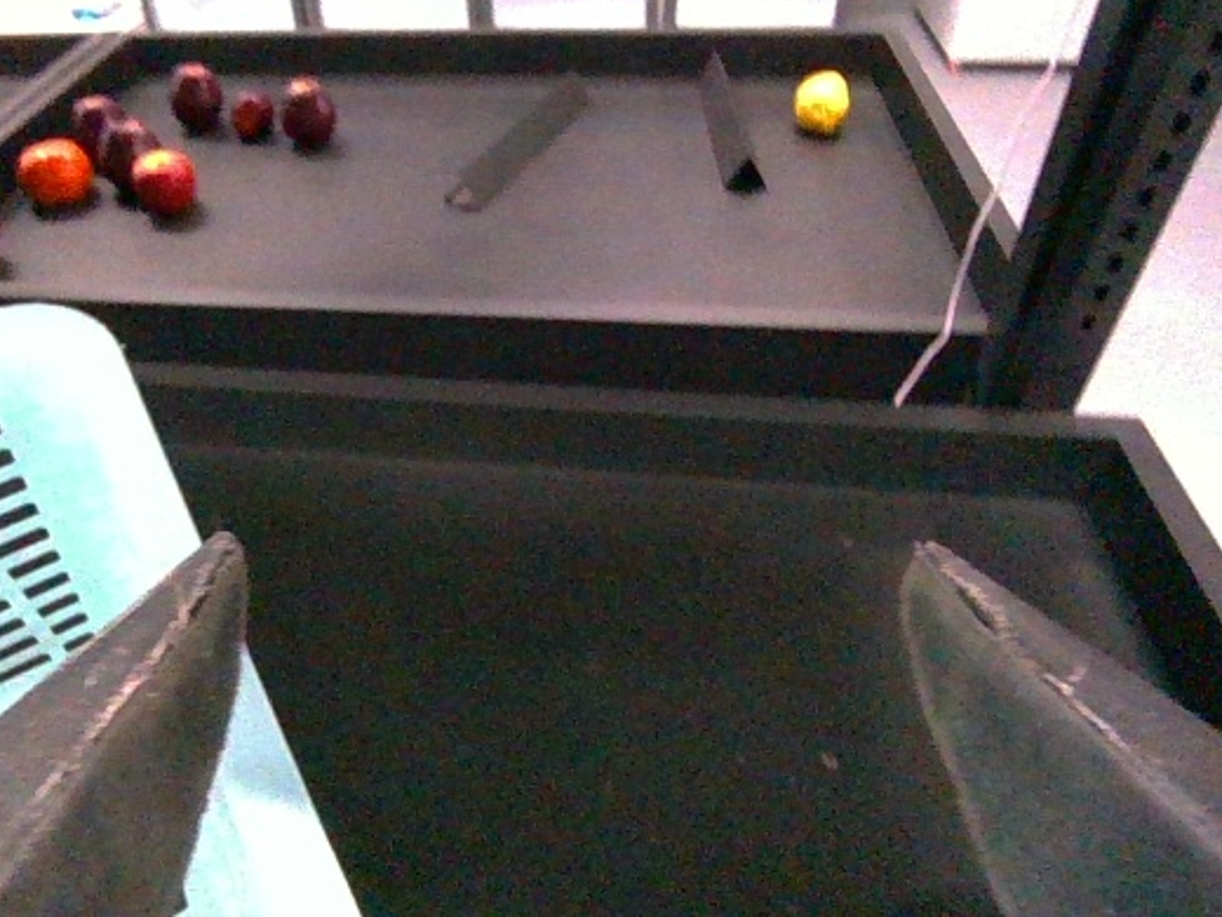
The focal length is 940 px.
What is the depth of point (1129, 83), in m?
0.562
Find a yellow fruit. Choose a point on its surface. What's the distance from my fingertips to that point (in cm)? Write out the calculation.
Where the fingertips would meet: at (571, 574), depth ≈ 10.0 cm
Yellow fruit: at (826, 102), depth ≈ 118.0 cm
Ahead = object depth − fingertip depth = 118.0 − 10.0 = 108.0 cm
Right of the fingertips ≈ 40.7 cm
Down from the fingertips ≈ -35.4 cm
Total distance = √(ahead² + right² + down²) = √(108.0² + 40.7² + (-35.4)²) = 120.7 cm
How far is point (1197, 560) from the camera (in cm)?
58.4
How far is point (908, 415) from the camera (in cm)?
69.9
